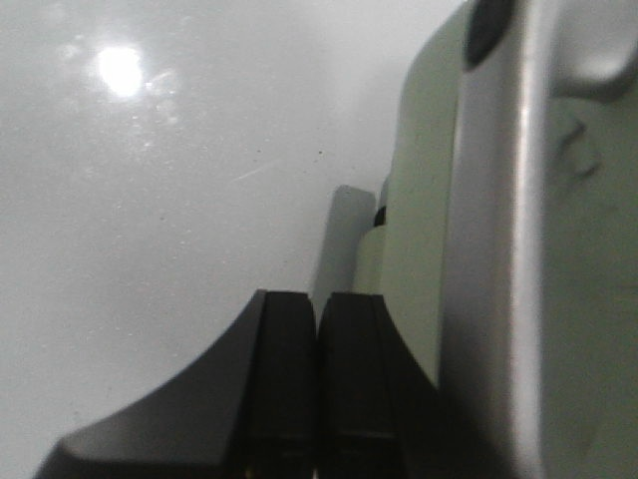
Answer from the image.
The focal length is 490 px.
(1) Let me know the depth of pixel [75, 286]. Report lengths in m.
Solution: ~0.26 m
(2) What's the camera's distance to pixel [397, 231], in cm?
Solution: ~20 cm
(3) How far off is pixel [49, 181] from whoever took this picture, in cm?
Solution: ~26 cm
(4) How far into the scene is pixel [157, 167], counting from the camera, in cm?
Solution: ~29 cm
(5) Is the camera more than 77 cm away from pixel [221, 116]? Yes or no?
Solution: no
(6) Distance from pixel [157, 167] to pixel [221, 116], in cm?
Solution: ~5 cm
